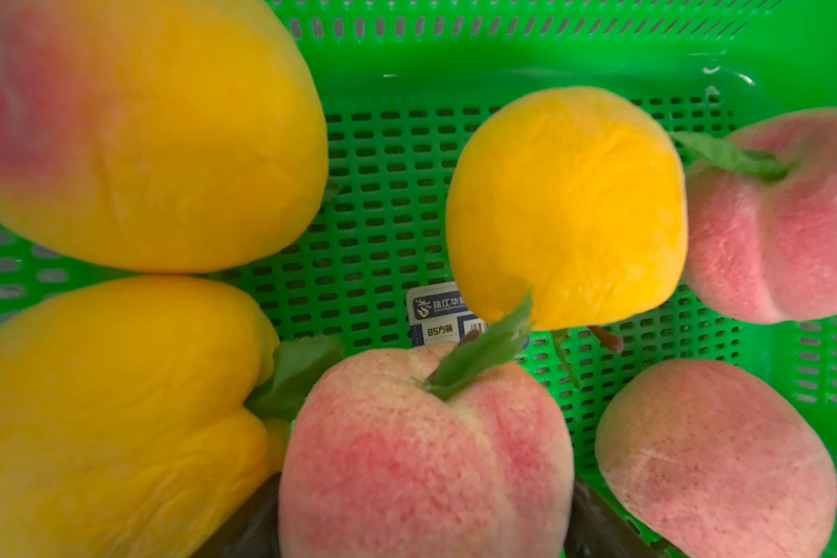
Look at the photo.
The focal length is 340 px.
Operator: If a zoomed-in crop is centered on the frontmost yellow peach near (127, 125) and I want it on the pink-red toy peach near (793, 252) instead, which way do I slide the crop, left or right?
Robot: right
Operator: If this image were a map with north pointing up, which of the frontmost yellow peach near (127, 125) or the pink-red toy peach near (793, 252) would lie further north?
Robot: the frontmost yellow peach
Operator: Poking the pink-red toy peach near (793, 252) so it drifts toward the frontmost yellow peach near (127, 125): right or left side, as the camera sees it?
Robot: right
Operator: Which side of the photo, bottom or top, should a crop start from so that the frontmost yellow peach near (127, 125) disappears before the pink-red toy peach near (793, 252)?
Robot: top
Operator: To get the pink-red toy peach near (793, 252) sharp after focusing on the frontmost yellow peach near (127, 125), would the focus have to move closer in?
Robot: no
